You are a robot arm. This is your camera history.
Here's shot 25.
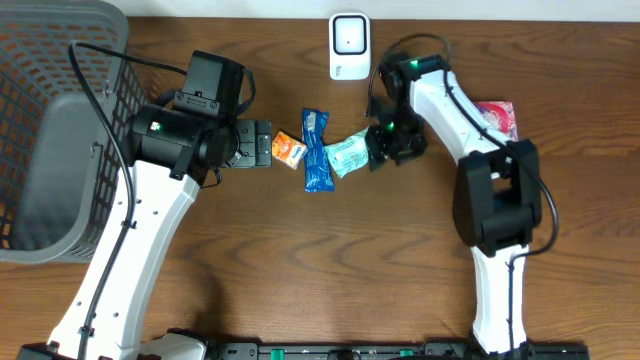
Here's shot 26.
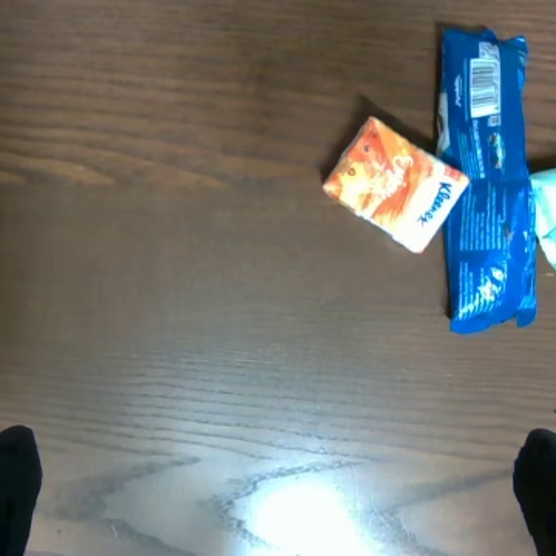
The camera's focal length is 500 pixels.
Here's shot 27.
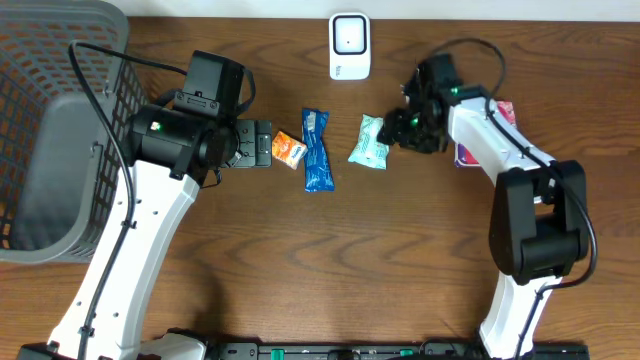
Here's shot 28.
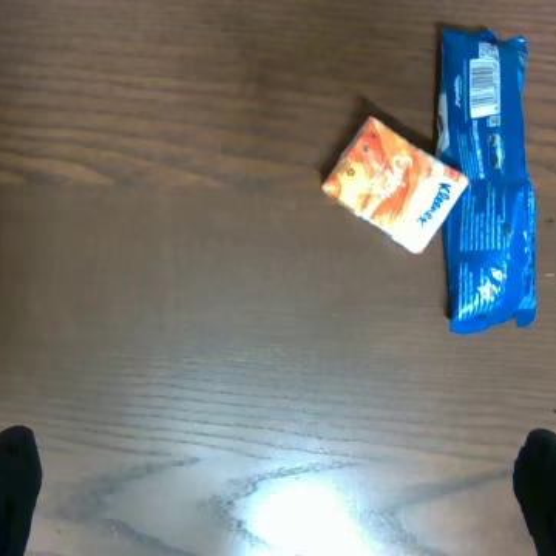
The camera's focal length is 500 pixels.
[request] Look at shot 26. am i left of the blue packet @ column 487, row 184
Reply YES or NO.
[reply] YES.
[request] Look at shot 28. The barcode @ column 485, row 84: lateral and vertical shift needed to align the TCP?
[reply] 126 millimetres right and 46 millimetres up.
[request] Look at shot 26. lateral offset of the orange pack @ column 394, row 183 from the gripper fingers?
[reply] 72 millimetres right.
